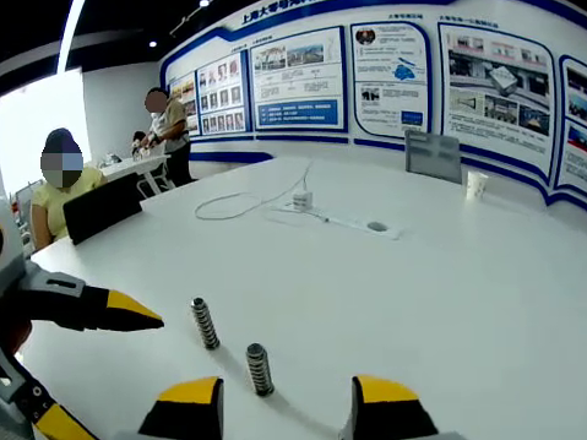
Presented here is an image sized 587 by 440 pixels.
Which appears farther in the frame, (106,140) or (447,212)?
(106,140)

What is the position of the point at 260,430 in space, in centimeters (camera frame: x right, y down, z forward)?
(-2.5, 15.5, 14.3)

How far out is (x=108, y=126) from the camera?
135.82 inches

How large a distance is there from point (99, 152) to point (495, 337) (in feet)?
16.491

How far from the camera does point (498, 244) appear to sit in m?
0.398

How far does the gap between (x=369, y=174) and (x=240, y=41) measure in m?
2.783

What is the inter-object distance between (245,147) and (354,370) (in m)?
3.236

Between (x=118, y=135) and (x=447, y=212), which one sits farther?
(x=118, y=135)

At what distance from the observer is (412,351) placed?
0.207 metres

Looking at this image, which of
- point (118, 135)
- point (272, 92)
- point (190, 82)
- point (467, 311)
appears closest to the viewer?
point (467, 311)

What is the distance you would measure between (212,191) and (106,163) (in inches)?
124.14

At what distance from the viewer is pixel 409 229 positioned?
0.458m

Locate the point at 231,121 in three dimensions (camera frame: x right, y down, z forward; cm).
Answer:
(-80.5, -131.3, 316.7)

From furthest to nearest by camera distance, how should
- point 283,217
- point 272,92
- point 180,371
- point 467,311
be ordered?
point 272,92 > point 283,217 > point 467,311 > point 180,371

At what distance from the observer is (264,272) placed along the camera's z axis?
0.346 metres

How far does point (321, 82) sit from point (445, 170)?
138.8cm

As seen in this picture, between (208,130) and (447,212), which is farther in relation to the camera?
(208,130)

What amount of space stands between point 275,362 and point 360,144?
227.1 cm

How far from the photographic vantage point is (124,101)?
3.536 meters

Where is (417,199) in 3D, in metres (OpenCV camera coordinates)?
(0.329, -0.064, 0.633)

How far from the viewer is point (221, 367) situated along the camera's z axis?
0.201 meters

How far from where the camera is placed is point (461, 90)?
4.823ft

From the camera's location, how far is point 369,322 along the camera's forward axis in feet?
0.819
